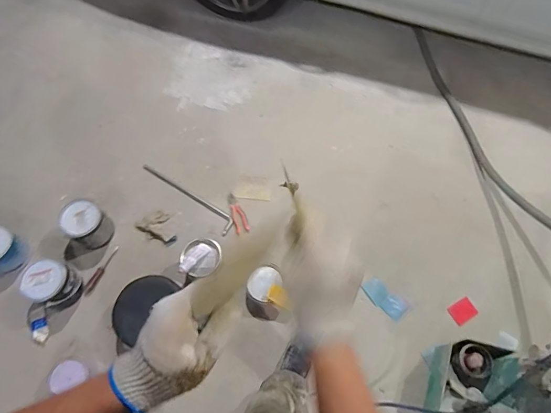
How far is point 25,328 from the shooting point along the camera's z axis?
134.8 cm

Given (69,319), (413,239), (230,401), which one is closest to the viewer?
(230,401)

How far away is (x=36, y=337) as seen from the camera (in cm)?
133.1

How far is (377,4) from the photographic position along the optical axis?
1893 mm

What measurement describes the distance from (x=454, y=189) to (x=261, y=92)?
3.137ft

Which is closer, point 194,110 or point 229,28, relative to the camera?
point 194,110

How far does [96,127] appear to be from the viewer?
65.86 inches

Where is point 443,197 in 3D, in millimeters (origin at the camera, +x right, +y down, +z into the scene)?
(719, -40, 1648)

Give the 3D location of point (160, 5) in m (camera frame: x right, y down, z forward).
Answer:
(-0.623, -1.092, 2.039)

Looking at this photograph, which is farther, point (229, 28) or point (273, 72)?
point (229, 28)

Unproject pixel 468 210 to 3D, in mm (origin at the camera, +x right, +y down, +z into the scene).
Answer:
(795, 15, 1584)

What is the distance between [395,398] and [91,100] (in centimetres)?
174.0

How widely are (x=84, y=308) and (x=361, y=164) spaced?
4.244ft

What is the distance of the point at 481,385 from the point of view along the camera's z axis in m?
1.186

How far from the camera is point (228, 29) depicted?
1976 millimetres

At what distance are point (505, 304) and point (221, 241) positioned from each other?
1.097 metres

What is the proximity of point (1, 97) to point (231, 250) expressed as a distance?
1.237 m

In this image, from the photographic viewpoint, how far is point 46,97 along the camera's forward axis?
1700 mm

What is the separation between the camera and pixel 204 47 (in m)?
1.908

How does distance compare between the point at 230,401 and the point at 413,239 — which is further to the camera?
the point at 413,239

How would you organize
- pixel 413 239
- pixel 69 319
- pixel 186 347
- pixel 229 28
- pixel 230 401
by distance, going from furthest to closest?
pixel 229 28 > pixel 413 239 > pixel 69 319 > pixel 230 401 > pixel 186 347

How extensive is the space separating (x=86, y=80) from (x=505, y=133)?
211.3 centimetres

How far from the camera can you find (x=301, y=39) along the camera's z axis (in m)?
2.038
